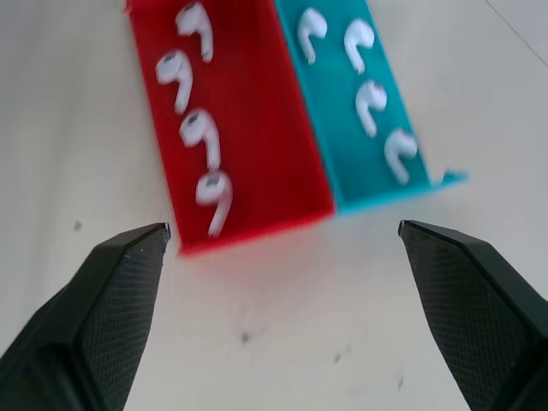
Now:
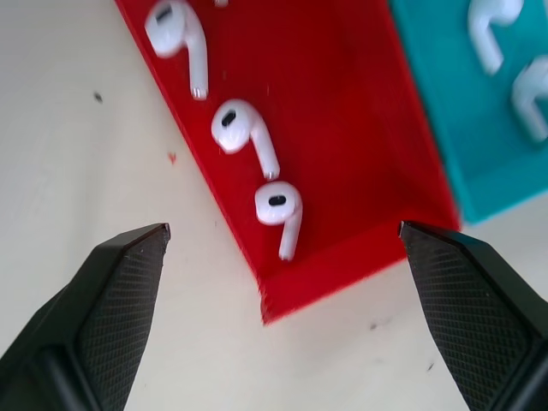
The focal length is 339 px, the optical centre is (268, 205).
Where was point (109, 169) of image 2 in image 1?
hidden
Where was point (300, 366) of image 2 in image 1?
out of view
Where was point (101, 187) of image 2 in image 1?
hidden
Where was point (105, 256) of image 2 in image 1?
on the gripper
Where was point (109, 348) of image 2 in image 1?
on the gripper
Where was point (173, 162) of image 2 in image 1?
hidden
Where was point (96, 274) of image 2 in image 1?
on the gripper
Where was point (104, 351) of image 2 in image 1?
on the gripper
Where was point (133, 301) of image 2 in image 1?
on the gripper
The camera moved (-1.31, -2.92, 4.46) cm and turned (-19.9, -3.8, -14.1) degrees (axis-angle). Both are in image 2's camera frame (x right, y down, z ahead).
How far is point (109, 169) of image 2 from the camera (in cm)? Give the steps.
In image 1: hidden, so can't triangulate
Estimated depth ≈ 13.4 cm
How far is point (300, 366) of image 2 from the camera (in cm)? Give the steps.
In image 1: out of view, so can't triangulate
Estimated depth ≈ 14.7 cm
